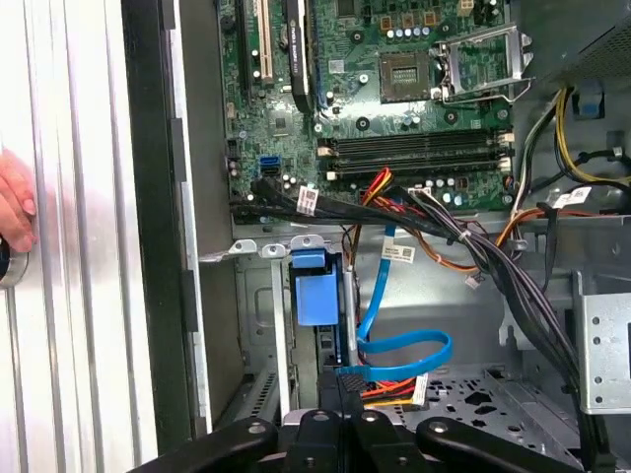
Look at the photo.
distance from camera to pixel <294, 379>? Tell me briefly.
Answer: About 213 mm.
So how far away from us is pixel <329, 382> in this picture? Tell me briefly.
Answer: 153 mm from the camera.
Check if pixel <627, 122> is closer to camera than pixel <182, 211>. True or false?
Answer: false
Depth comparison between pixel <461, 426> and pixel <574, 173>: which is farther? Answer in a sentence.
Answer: Pixel <574, 173> is further away.
